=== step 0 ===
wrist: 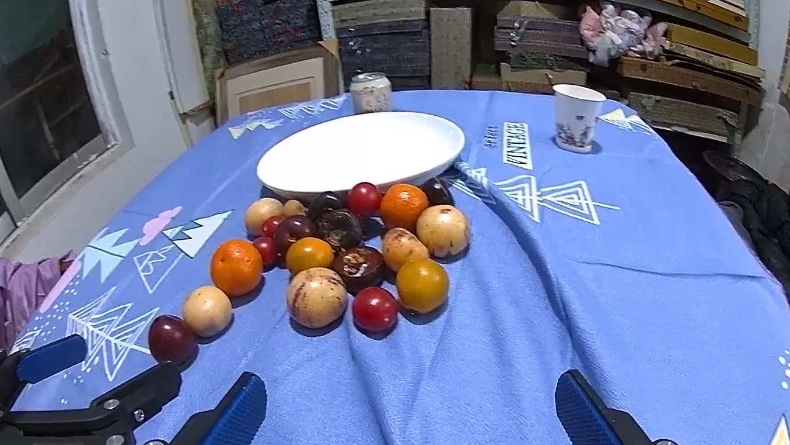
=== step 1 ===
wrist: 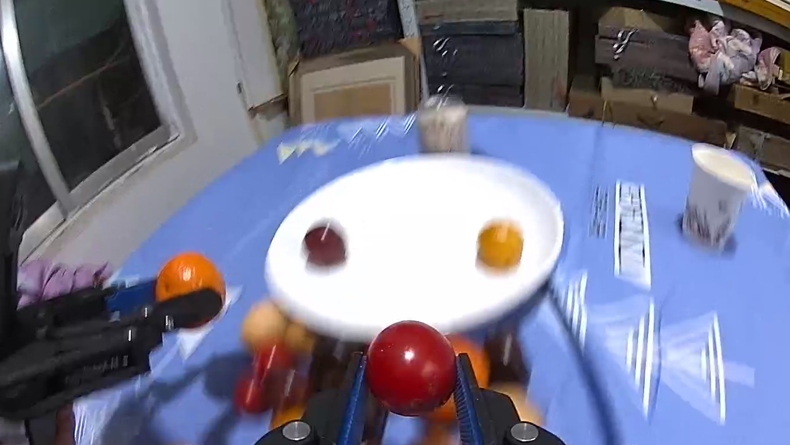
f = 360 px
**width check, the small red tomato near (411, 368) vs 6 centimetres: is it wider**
no

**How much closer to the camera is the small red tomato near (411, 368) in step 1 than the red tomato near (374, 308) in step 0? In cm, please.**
12.4

